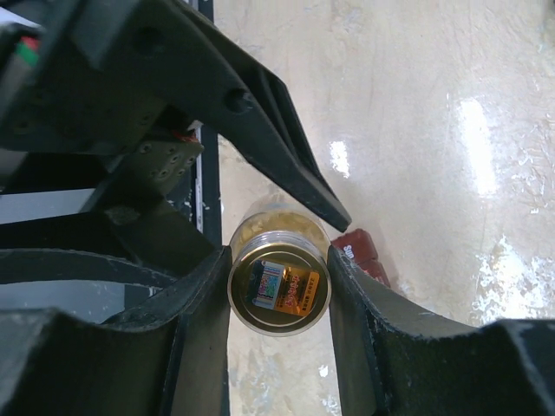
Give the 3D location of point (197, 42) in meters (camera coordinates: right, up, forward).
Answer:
(-0.023, 0.045, 0.089)

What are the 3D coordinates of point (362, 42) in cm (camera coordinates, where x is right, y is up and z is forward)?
(7.9, 17.3, 34.4)

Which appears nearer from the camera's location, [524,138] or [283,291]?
[283,291]

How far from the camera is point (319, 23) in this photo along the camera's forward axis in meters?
0.371

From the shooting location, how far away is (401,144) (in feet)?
1.020

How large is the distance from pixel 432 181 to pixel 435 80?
9.4 cm

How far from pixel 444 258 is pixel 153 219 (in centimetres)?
23.1

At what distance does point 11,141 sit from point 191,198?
32.3 centimetres

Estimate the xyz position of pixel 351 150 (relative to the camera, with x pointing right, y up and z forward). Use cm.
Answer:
(6.5, 6.1, 33.2)

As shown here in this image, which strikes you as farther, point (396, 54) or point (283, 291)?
point (396, 54)

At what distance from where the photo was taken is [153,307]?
0.270 feet

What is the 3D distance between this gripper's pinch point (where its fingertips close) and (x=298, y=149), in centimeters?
4.7

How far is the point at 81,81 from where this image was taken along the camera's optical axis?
0.307ft

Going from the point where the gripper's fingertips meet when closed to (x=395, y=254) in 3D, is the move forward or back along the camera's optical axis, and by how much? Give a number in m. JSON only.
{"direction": "forward", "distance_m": 0.149}

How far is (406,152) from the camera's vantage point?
12.11 inches

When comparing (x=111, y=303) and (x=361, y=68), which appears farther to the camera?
(x=111, y=303)

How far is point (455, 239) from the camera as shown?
0.913ft

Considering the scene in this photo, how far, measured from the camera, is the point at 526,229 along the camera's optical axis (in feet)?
0.844

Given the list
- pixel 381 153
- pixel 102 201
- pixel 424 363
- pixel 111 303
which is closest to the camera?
pixel 424 363

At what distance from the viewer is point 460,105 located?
0.293 meters

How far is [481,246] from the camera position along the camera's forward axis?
269mm

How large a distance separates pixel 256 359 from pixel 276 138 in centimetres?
28.2

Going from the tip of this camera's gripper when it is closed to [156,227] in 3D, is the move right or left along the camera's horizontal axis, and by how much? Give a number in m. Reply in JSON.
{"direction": "left", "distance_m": 0.057}

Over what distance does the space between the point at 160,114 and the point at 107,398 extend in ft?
0.382

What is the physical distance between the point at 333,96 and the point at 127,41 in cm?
29.7

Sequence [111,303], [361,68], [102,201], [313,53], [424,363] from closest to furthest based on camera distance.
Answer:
[424,363] < [102,201] < [361,68] < [313,53] < [111,303]

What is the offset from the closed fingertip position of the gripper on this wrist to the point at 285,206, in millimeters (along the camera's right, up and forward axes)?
(2, 21, 16)
